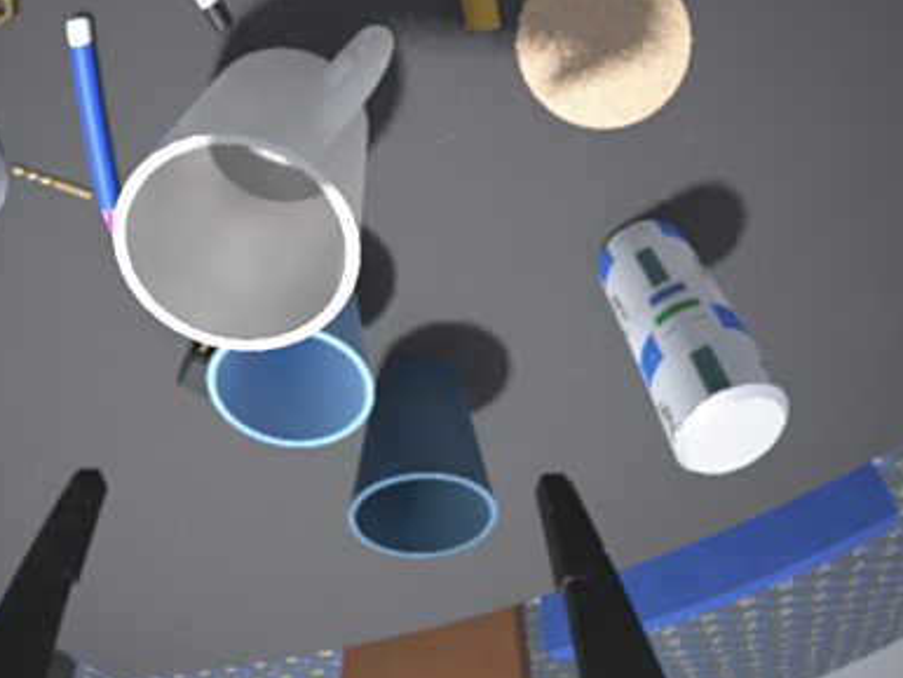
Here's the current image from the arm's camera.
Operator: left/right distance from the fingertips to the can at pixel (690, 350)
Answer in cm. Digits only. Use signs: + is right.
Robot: 14.5
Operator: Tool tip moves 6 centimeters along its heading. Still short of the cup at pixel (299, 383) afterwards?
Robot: Yes.
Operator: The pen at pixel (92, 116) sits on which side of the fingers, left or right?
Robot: left
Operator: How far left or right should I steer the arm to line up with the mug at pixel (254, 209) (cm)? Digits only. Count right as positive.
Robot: -4.1
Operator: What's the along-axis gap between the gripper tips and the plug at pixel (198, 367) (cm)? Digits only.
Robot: 17.2
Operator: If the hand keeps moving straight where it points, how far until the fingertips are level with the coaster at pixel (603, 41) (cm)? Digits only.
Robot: 18.6
